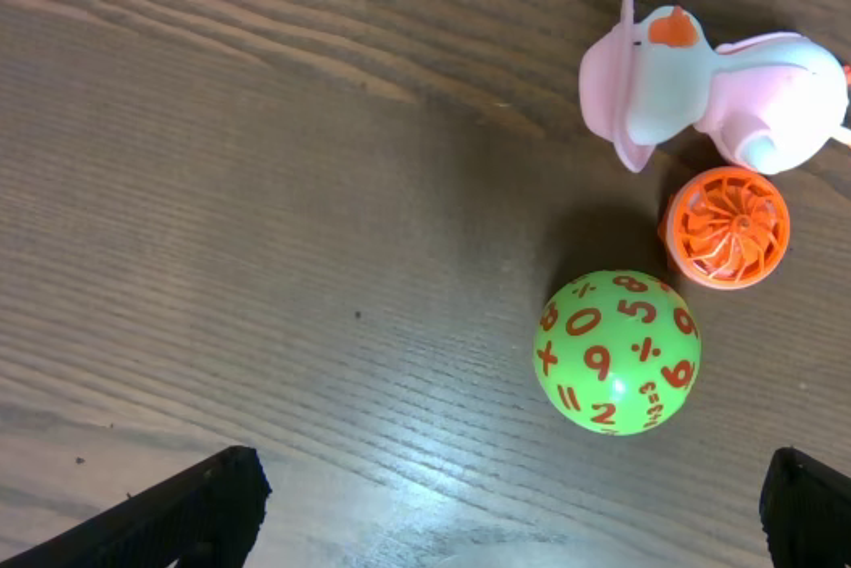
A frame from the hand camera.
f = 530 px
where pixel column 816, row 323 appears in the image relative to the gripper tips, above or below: Above.
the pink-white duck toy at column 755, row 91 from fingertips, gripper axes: 0.10m to the right, 0.05m up, 0.14m forward.
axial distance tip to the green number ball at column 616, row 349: 0.08m.
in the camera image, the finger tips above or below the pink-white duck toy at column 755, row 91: Below.
